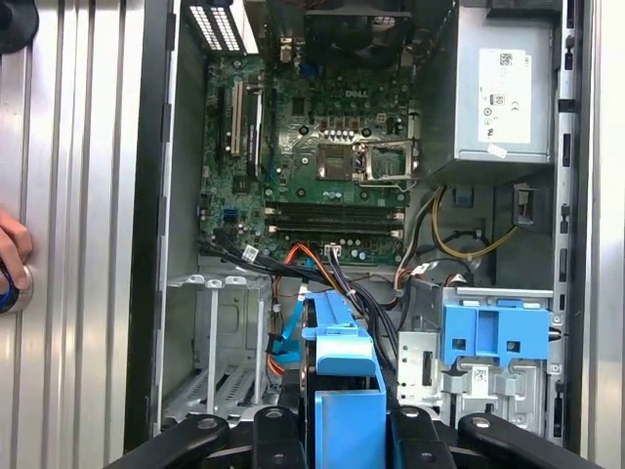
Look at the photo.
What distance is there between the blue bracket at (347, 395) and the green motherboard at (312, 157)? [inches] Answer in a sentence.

From the blue bracket at (347, 395) to the green motherboard at (312, 157) it is 14.7 in.

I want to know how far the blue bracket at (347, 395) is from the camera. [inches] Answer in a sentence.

The camera is separated from the blue bracket at (347, 395) by 4.6 in.

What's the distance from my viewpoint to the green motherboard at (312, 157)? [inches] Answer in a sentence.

The green motherboard at (312, 157) sits 18.2 in from the camera.

